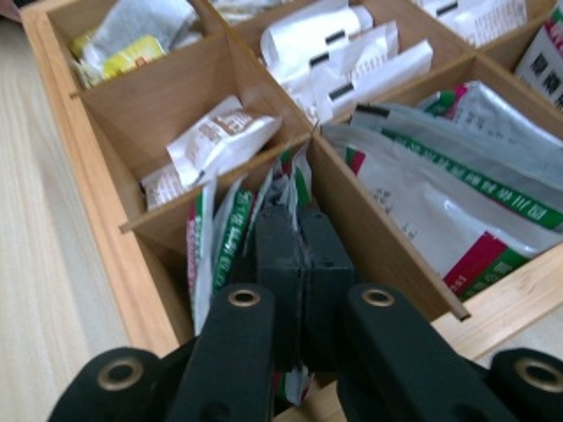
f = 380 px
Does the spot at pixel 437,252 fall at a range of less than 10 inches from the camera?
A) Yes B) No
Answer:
A
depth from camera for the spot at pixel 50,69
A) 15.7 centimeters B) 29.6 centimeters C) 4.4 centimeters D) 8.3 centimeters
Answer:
A
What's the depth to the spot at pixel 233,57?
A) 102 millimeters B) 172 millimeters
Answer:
B
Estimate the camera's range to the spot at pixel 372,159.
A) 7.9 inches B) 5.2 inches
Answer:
B
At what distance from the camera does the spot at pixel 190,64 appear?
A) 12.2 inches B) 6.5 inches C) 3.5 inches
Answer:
B
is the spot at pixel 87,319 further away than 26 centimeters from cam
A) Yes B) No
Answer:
B
